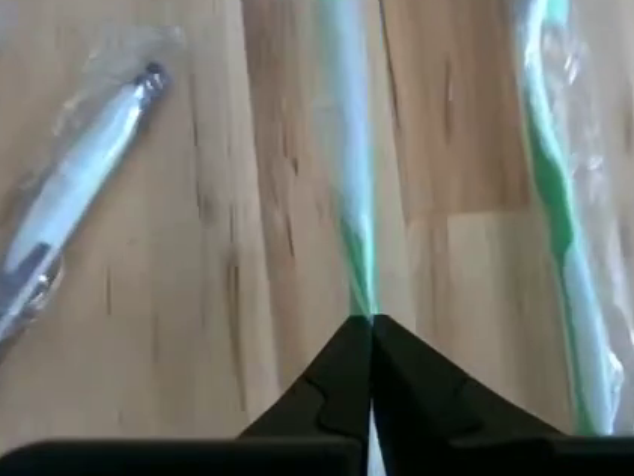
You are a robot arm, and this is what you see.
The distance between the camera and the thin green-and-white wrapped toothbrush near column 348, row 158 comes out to 15.1 centimetres.
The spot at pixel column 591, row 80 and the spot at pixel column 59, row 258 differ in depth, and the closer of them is the spot at pixel column 59, row 258.
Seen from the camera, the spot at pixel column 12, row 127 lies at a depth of 14.0 centimetres.
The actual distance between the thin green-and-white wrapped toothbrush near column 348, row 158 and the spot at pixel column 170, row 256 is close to 6.1 centimetres.
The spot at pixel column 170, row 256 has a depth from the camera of 14.2 centimetres.
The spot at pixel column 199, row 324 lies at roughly 14.2 centimetres from the camera.
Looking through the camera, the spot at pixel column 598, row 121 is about 16.2 centimetres away.
